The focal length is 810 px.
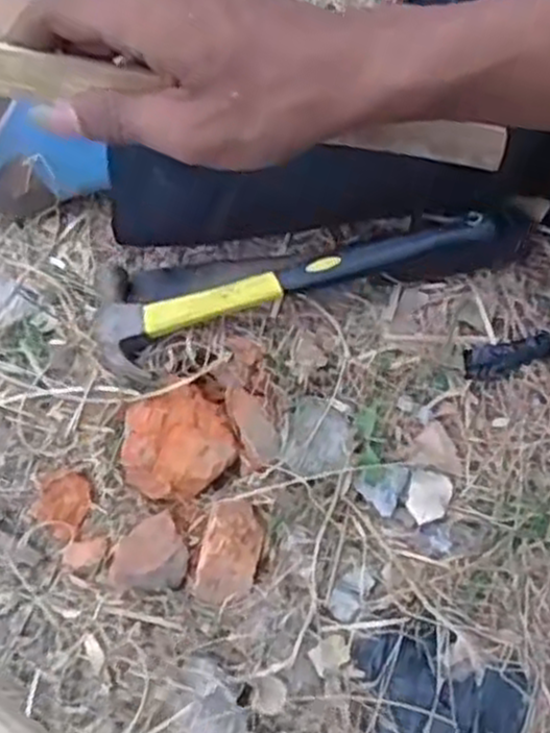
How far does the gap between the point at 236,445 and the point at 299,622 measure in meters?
0.113

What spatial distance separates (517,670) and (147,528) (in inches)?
9.25

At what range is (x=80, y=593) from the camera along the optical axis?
51.0 cm

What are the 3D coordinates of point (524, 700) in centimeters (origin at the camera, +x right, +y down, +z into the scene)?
(14.2, 18.9, 46.3)

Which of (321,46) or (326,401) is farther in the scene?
(326,401)

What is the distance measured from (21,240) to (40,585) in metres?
0.247

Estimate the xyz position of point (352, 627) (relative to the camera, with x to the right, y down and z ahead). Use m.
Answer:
(0.046, 0.153, 0.479)

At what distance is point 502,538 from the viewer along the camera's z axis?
18.75 inches

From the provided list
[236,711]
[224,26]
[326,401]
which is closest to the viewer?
[224,26]

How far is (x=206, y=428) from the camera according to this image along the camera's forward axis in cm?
51.2

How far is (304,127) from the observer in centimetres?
29.0

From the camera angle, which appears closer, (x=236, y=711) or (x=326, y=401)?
(x=236, y=711)

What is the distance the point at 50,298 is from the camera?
0.569m

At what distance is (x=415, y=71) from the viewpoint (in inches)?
11.03

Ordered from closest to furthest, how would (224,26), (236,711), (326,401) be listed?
(224,26) → (236,711) → (326,401)

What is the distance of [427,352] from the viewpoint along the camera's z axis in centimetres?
52.3

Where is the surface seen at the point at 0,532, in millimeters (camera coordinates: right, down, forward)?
(-179, 108, 533)

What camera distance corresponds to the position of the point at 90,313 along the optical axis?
1.840 ft

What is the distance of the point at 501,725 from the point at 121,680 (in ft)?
0.723

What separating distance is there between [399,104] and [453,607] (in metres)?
0.311

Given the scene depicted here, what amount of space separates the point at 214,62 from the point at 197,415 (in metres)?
0.276

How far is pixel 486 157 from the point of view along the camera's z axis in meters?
0.366

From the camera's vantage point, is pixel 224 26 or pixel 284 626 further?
pixel 284 626
